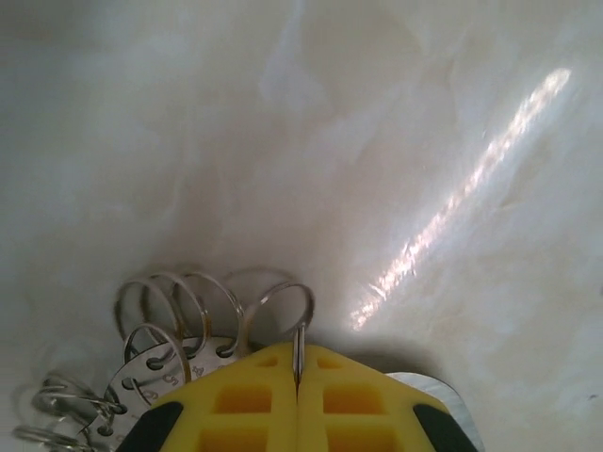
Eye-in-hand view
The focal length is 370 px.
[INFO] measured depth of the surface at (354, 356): 11 centimeters
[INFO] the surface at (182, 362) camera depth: 10 centimeters
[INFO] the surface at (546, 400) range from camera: 12 centimeters
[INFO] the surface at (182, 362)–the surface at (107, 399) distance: 3 centimeters
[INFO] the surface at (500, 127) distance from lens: 9 centimeters
